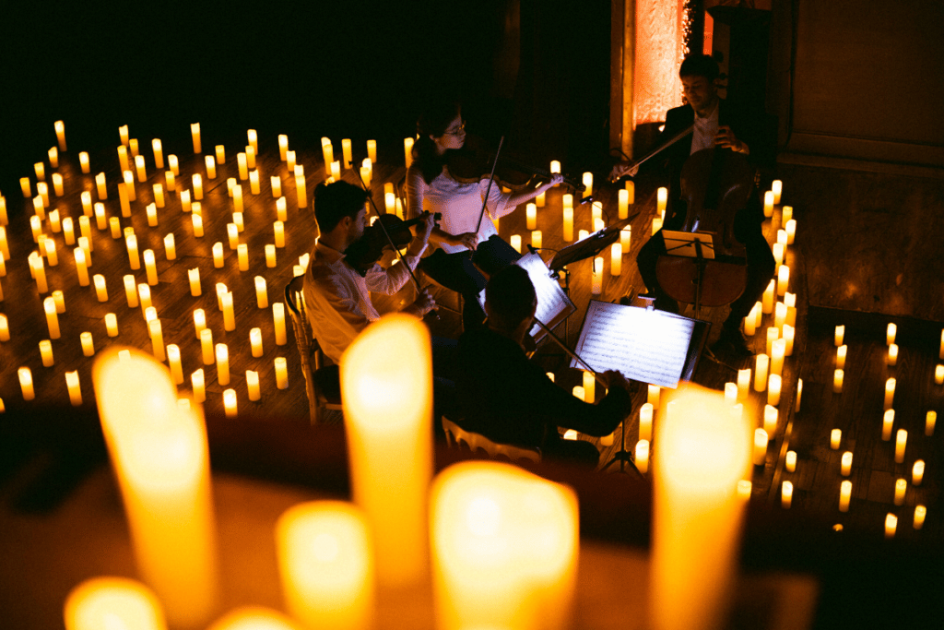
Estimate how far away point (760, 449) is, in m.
3.682
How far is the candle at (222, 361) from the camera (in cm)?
409.8
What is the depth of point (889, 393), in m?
4.141
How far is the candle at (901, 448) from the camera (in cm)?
383.8
